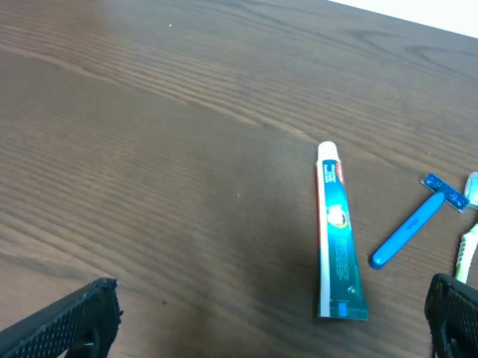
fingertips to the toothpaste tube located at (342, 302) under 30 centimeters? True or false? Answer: true
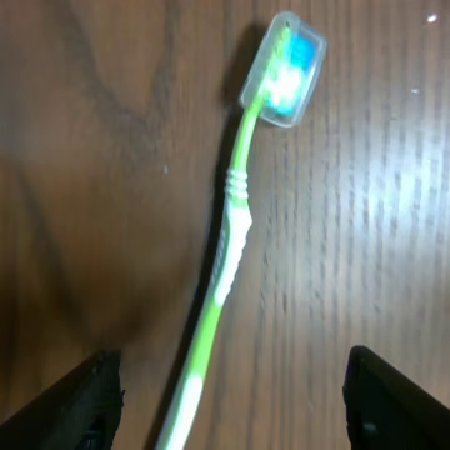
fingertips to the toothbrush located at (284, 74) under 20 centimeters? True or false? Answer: true
